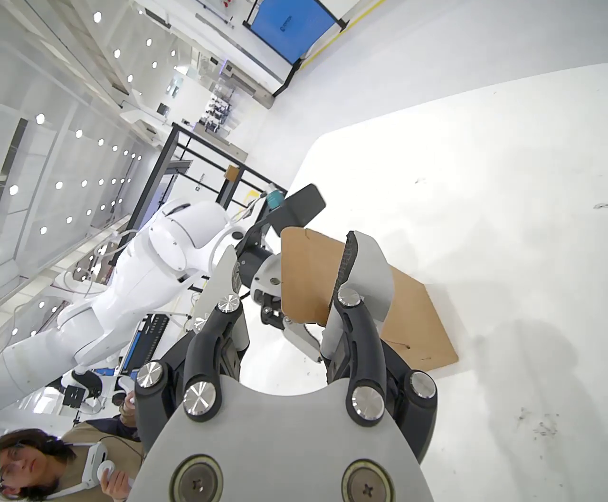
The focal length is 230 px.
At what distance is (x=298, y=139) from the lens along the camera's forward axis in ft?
8.485

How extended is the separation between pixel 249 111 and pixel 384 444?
5.013 meters

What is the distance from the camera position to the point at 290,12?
2739 millimetres

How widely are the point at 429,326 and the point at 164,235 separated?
0.312 meters

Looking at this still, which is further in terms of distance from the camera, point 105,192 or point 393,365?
point 105,192

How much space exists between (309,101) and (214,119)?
2411mm

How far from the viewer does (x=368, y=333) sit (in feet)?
0.236

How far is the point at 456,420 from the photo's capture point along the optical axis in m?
0.174

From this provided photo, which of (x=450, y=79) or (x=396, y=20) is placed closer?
(x=450, y=79)

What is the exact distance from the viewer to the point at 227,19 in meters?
3.084

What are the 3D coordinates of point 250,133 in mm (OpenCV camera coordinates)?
(-707, -2150, 4340)

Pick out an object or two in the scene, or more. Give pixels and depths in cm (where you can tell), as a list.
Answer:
- tall black metal rack [190, 141]
- blue upright panel [294, 29]: 297.5 cm

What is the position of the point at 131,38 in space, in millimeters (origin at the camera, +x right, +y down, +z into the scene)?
(-2746, -3724, 3818)

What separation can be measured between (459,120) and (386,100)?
158.7cm

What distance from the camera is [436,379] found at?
19.8cm

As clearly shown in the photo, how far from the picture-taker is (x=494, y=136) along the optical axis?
227 mm

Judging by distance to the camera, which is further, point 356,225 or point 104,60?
point 104,60

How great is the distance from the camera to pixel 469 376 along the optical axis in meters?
0.179
